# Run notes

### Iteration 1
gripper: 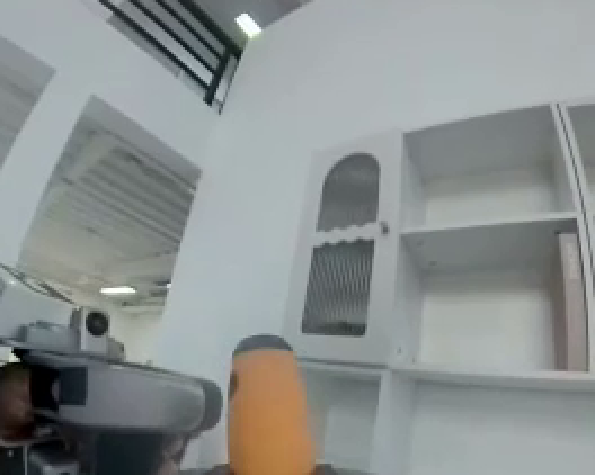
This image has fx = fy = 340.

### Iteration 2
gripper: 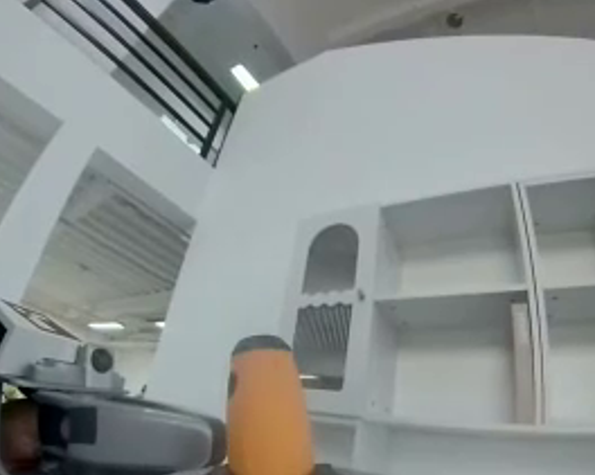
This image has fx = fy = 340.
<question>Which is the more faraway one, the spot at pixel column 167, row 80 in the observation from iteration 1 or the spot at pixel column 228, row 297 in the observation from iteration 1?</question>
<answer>The spot at pixel column 167, row 80 in the observation from iteration 1 is more distant.</answer>
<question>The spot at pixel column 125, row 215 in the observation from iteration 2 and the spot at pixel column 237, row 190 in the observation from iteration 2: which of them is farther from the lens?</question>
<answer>My answer is the spot at pixel column 125, row 215 in the observation from iteration 2.</answer>
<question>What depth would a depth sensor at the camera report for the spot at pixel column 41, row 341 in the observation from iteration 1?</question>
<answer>Its depth is about 16.7cm.</answer>
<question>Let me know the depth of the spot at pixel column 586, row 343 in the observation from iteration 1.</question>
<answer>Roughly 49.7cm.</answer>
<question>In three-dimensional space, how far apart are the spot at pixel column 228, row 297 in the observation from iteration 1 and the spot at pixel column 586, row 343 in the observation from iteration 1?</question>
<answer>I'd say 123.4cm.</answer>
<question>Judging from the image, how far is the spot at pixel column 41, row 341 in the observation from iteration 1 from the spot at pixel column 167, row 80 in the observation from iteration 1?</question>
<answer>219.4cm or so.</answer>
